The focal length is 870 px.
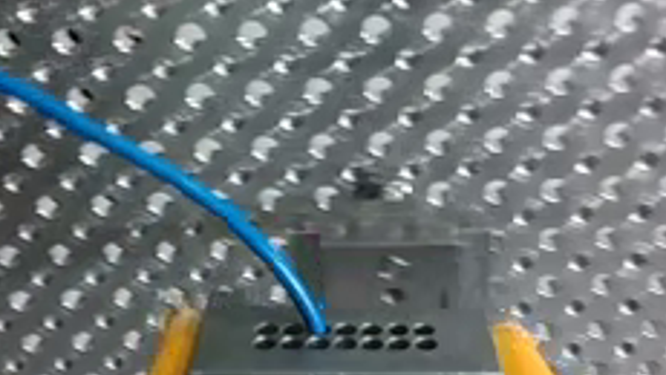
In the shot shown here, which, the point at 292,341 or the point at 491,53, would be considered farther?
the point at 491,53

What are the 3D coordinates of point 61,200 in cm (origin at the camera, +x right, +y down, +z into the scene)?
(-9.7, 0.5, 31.1)

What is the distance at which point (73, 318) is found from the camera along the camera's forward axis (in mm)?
334

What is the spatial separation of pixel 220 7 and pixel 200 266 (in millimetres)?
98

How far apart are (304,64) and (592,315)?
0.145 meters

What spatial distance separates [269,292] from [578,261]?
0.115 metres

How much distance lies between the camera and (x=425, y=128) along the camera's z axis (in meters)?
0.295

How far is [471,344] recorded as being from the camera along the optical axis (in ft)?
0.385

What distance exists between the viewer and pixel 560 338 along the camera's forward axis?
0.331 metres

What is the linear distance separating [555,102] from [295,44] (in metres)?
0.088

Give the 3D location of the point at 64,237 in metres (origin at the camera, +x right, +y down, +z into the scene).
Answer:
(-0.098, 0.019, 0.318)

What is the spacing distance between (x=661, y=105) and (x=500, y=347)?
0.624ft

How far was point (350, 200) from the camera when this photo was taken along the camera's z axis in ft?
1.011

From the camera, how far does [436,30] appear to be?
0.920 ft

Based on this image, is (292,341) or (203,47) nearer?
(292,341)

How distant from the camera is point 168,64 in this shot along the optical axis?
11.45 inches

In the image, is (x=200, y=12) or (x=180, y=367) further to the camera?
(x=200, y=12)

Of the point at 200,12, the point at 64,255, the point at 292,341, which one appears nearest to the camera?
the point at 292,341

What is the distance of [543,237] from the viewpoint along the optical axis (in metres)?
0.314

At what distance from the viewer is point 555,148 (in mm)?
297

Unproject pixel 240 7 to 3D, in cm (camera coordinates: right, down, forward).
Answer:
(-2.9, -5.7, 27.8)

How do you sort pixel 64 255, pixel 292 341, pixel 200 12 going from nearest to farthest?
pixel 292 341
pixel 200 12
pixel 64 255

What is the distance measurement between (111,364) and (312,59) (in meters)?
0.152
